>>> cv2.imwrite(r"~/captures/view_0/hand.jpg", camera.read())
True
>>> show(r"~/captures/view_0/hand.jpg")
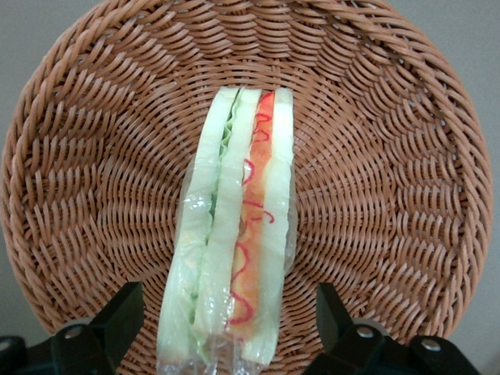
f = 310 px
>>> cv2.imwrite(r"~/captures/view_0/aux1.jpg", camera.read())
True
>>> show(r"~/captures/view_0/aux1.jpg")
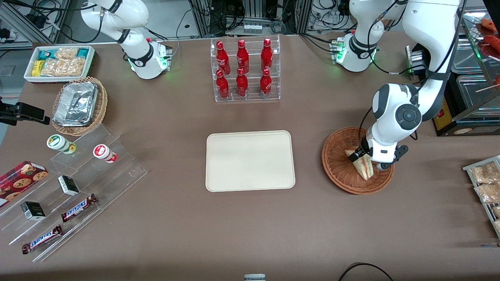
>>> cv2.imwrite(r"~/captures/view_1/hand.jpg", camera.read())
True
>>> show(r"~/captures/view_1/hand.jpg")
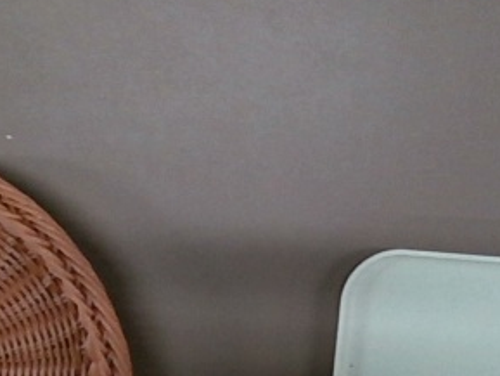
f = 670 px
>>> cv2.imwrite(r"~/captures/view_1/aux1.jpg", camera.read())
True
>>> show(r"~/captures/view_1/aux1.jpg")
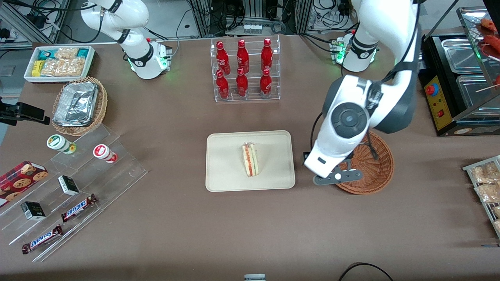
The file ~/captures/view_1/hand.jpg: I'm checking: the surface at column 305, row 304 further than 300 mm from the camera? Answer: yes
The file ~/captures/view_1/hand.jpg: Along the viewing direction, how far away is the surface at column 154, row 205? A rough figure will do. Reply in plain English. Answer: The depth is 410 mm.
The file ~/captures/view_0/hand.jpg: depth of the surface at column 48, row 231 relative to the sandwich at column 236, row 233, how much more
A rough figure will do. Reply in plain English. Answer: The surface at column 48, row 231 is farther by 75 mm.
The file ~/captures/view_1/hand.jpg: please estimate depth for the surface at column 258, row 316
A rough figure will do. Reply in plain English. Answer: The depth is 411 mm.
